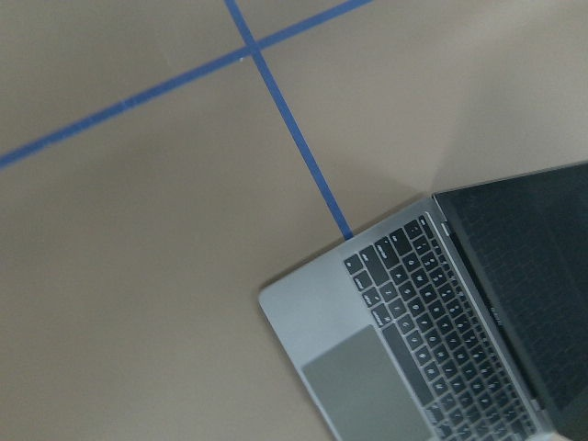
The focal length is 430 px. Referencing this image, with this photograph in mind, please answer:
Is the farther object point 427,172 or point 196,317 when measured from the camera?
point 427,172

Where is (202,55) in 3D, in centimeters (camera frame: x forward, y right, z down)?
(42.0, -9.0, -16.4)

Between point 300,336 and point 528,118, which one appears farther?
point 528,118

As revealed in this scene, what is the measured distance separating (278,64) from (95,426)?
0.392 meters

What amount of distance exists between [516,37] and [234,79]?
0.322 metres

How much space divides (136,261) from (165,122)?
0.136 m

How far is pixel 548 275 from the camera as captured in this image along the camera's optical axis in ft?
1.165

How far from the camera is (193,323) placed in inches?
16.30

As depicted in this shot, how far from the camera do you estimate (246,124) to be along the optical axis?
426mm

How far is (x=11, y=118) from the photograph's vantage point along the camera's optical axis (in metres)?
0.390

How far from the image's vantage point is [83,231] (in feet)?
1.308

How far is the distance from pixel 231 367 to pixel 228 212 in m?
0.152

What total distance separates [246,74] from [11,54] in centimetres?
21.6

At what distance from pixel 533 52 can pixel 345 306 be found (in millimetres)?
357

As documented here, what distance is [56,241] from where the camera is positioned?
39.5 cm

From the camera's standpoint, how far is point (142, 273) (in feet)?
1.335

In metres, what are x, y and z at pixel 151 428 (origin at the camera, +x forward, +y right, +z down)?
(0.406, -0.136, 0.197)

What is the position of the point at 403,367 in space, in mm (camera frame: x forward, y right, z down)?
(444, 114, 152)

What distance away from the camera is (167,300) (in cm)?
41.0

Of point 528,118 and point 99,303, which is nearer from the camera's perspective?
point 99,303

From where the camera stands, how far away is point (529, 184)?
32.6cm
